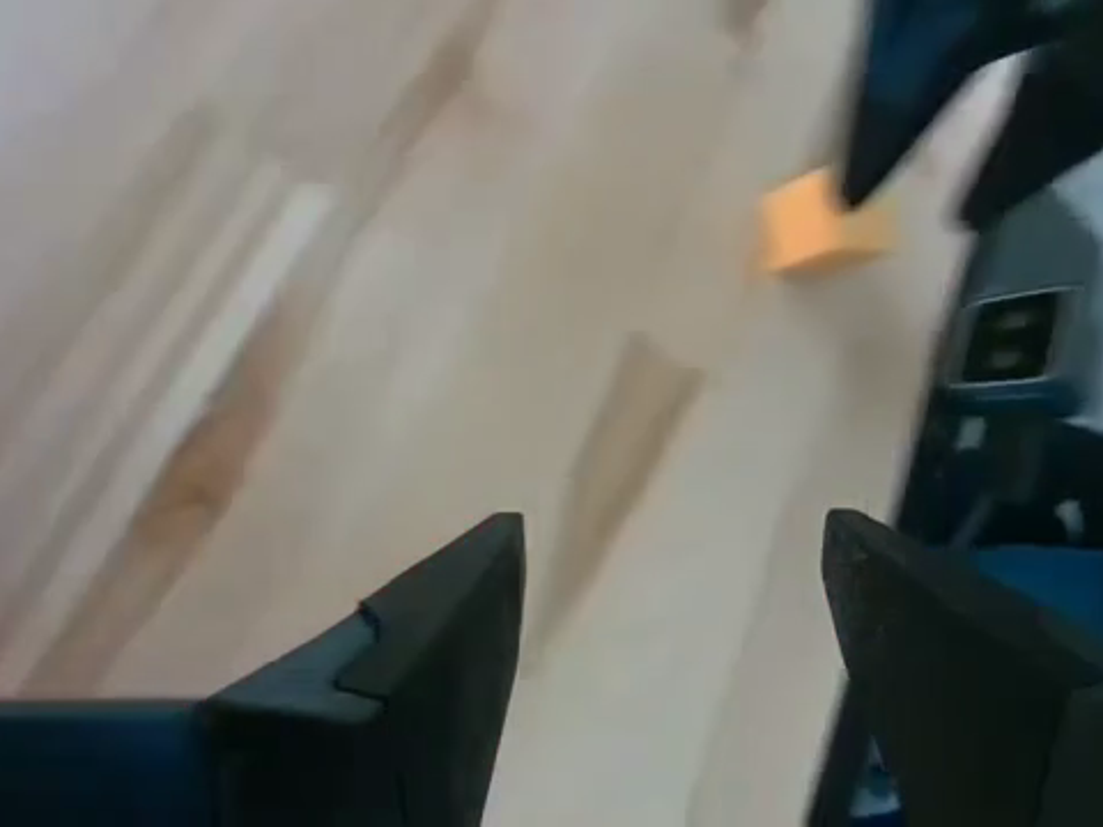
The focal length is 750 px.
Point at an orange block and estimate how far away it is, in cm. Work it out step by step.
Location: (823, 237)
Opposite edges: (765, 233), (884, 205)
Size in pixels = sqrt((884 - 765)**2 + (233 - 205)**2) = 122 px
Actual size ~ 4.2 cm
Distance = focal length * actual size / size in pixels = 750 * 4.2 / 122 = 25.8 cm
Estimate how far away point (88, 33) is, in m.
0.17
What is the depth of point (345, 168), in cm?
20.0
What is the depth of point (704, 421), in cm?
25.1
